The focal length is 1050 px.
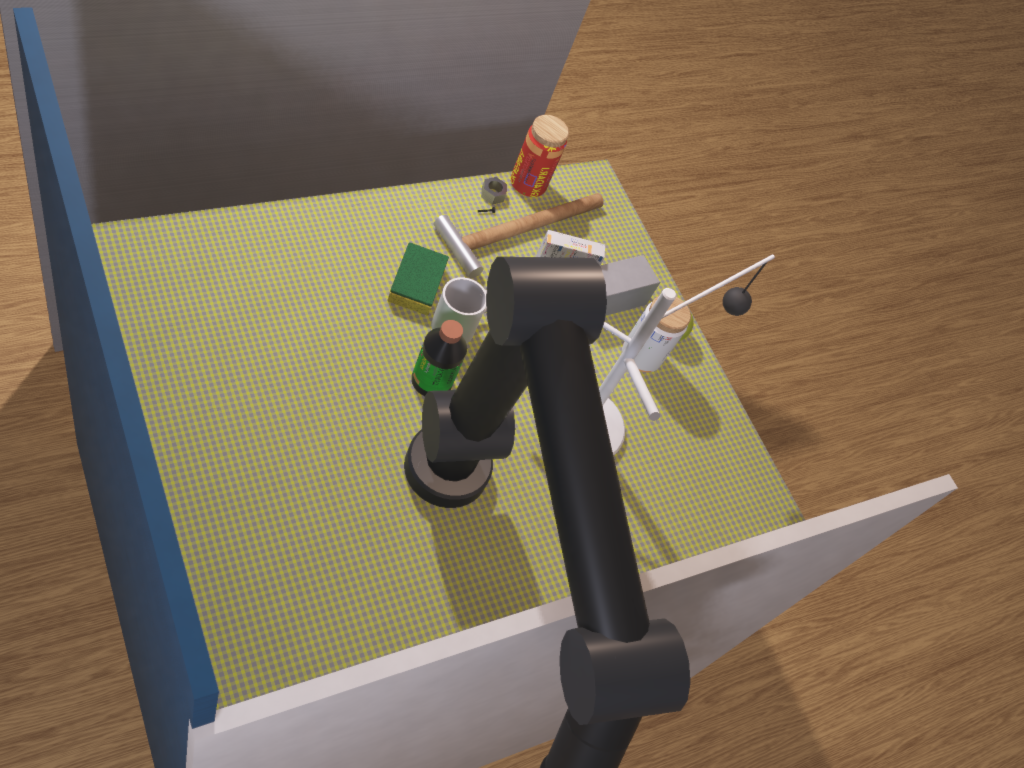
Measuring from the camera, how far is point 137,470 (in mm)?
943

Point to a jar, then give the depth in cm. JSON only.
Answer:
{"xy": [539, 155], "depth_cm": 168.9}

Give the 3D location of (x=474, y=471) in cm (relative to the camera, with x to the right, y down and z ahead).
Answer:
(-5.1, 11.9, 143.1)

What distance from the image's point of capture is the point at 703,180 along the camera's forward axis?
9.559ft

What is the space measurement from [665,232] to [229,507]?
170.6 cm

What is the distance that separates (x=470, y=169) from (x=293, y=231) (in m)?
0.617

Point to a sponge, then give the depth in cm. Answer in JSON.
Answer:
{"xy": [418, 278], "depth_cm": 158.3}

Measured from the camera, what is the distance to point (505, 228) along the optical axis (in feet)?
5.545

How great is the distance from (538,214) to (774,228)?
1.355 m

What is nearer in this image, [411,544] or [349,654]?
[349,654]

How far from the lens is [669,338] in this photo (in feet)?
5.123

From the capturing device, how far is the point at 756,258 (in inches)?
110.59

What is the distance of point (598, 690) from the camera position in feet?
3.191

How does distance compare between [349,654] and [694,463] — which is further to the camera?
[694,463]

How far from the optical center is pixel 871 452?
2.564 metres

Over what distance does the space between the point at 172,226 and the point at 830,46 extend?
2564 millimetres

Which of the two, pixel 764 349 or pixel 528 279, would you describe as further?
pixel 764 349

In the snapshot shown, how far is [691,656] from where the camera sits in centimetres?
172.9

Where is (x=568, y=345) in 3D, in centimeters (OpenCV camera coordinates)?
(5.6, -3.8, 104.2)
